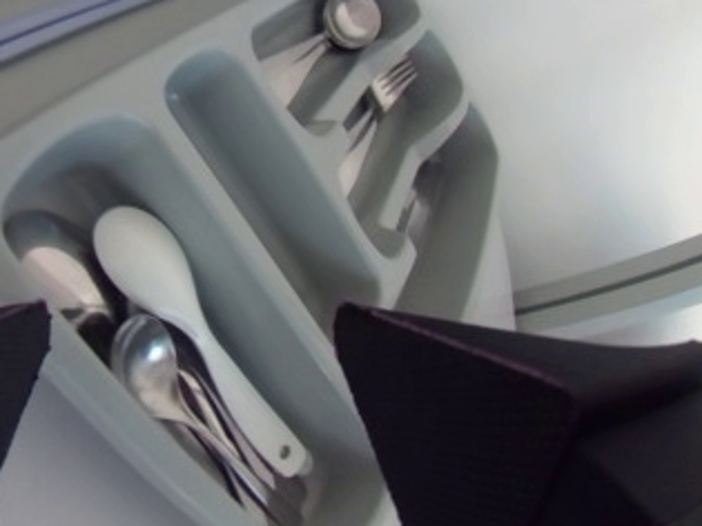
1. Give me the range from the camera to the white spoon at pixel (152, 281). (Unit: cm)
~14.9 cm
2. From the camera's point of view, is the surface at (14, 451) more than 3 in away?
Yep
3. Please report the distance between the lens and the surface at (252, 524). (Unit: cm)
~15.1 cm
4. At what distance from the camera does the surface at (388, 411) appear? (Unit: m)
~0.090 m
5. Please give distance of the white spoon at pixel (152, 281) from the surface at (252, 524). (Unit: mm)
~88 mm
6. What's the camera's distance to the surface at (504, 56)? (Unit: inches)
~23.8 in
